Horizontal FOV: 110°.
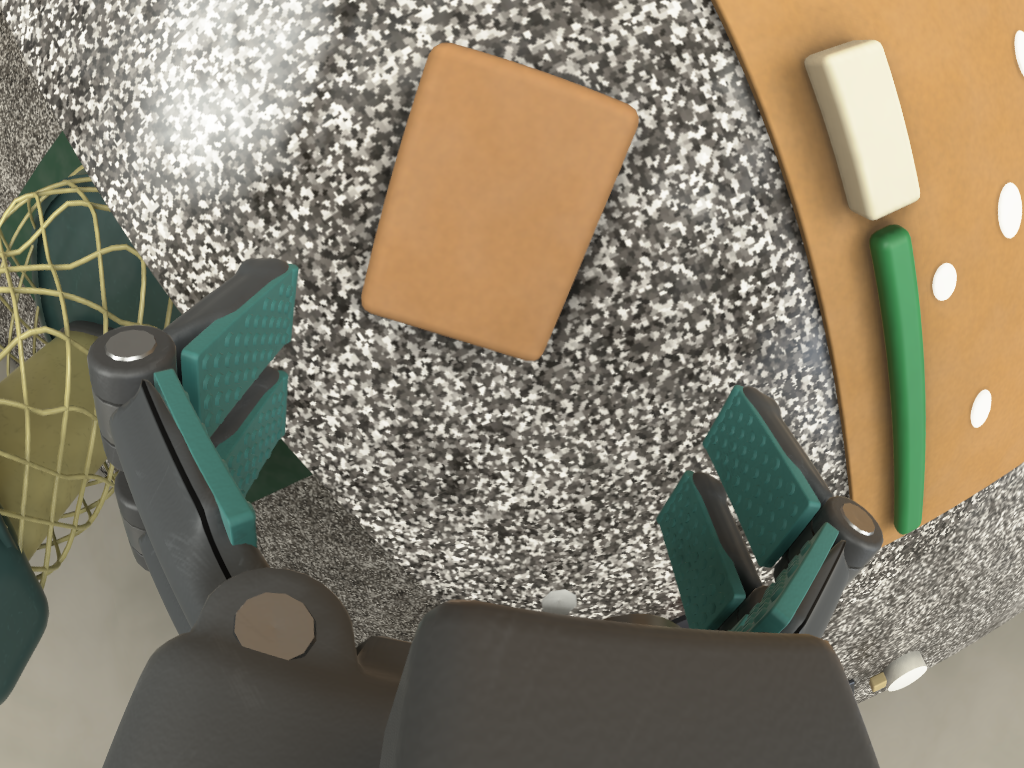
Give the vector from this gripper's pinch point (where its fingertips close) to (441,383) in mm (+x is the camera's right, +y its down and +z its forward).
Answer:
(-39, -7, 179)

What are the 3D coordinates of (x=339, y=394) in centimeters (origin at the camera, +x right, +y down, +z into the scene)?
(-10.7, 0.7, 32.0)

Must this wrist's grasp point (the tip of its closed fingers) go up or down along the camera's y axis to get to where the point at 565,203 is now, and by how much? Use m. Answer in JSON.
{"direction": "up", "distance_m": 0.089}

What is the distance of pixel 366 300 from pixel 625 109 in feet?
0.506

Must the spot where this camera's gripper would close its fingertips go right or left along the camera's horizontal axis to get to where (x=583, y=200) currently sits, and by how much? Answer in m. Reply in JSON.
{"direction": "right", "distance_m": 0.035}

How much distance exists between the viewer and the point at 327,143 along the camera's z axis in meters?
0.242

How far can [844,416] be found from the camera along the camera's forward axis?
0.316m

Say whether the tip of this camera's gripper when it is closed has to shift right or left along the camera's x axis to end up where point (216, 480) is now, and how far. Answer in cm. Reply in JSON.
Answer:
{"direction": "left", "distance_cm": 3.4}

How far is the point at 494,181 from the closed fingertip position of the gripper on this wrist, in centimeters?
13.4

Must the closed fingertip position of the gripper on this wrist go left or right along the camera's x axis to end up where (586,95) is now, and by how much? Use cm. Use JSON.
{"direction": "right", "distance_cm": 3.5}

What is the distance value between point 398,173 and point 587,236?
0.092 m

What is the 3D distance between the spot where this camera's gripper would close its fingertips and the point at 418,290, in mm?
137

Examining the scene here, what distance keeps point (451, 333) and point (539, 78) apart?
13.1cm

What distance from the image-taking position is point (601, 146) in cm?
21.8

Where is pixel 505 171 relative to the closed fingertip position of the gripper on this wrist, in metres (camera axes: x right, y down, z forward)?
(0.000, -0.101, 0.089)

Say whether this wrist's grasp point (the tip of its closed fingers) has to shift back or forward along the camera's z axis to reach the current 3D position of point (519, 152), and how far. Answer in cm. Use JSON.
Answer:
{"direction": "forward", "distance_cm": 8.4}

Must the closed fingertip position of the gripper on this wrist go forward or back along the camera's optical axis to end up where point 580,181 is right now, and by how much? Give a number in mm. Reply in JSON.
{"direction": "forward", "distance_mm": 91}

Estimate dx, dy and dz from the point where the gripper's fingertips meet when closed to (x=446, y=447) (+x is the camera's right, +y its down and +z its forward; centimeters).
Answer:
(-3.9, 3.4, 20.4)

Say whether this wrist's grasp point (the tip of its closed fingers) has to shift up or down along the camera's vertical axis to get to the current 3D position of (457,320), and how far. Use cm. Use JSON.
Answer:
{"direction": "up", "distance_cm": 3.8}

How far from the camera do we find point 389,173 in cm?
25.1
